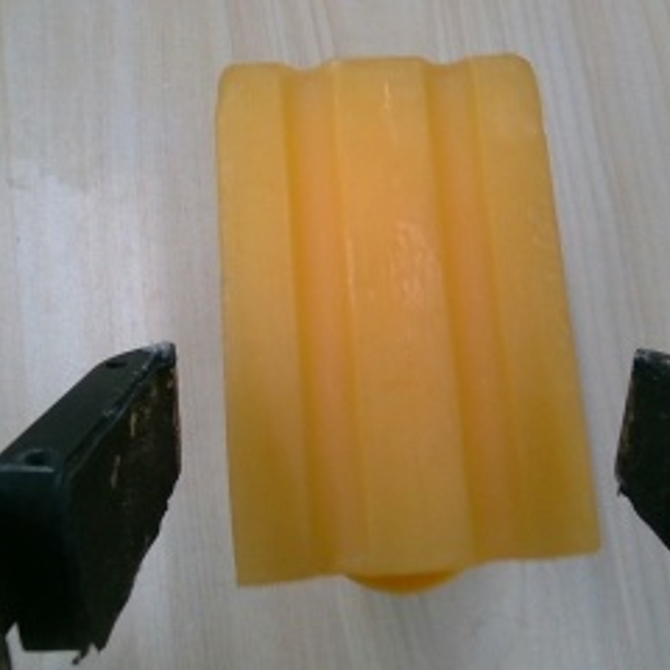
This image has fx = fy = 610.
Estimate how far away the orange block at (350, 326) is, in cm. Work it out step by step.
Real size ≈ 7.0 cm
Opposite edges: (224, 333), (567, 315)
Apparent size = sqrt((567 - 224)^2 + (333 - 315)^2) = 343 px
Distance = focal length * real size / apparent size = 610 * 7.0 / 343 = 12.4 cm
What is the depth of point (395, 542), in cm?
11.7
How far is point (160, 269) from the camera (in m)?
0.211
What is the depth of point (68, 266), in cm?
20.9
